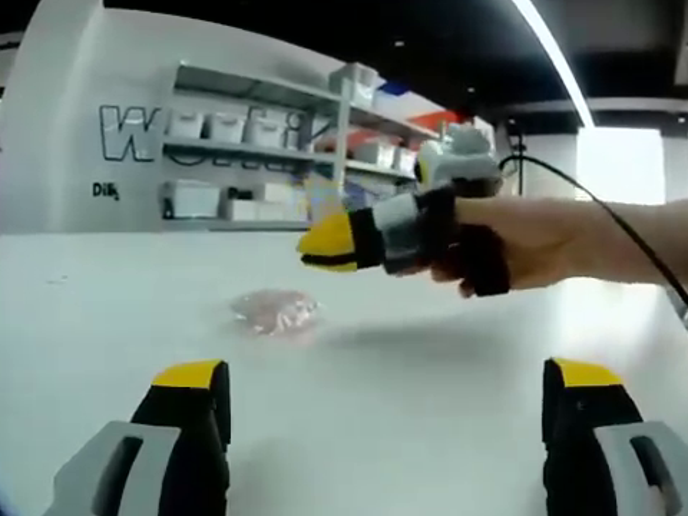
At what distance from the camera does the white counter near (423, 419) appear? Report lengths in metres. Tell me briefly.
Maybe 0.15 meters.
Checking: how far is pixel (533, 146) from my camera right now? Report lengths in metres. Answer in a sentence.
I'd estimate 4.56 meters.
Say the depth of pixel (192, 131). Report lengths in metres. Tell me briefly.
1.99 meters.
